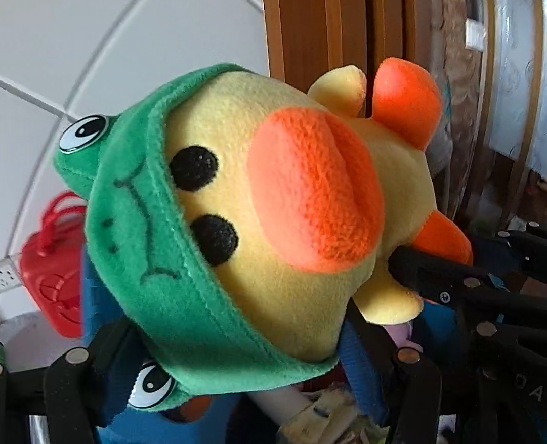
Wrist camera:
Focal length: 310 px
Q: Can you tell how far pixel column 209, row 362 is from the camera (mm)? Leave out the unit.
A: 89
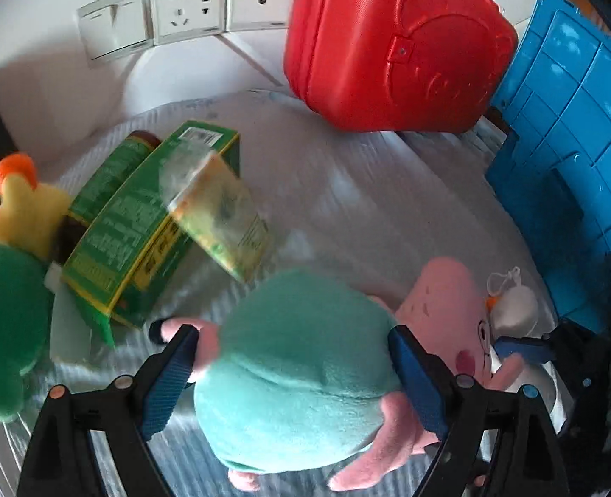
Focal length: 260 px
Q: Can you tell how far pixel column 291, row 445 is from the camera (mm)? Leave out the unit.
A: 80
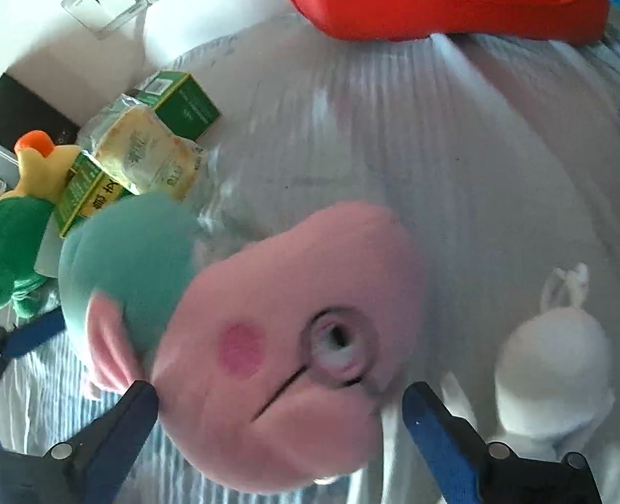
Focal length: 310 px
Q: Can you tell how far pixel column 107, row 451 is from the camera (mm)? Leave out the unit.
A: 57
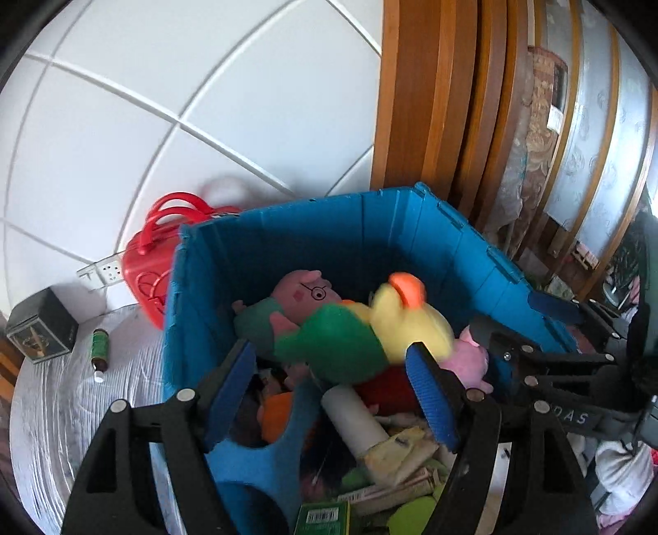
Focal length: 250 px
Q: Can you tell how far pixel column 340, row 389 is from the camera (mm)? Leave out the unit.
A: 288
